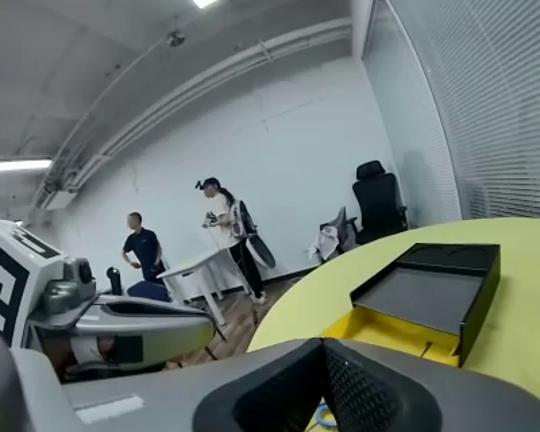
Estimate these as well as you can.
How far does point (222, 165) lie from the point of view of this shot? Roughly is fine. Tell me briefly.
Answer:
Maybe 287 cm.
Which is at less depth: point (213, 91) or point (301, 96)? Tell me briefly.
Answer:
Point (301, 96), it seems.
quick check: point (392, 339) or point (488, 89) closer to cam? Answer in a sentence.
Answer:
The closer one is point (392, 339).
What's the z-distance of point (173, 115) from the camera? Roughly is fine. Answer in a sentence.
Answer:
It's about 303 cm away.
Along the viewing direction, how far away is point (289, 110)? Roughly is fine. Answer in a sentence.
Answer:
It's 248 cm away.
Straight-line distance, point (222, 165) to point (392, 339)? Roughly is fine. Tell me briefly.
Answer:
Roughly 289 cm in a straight line.
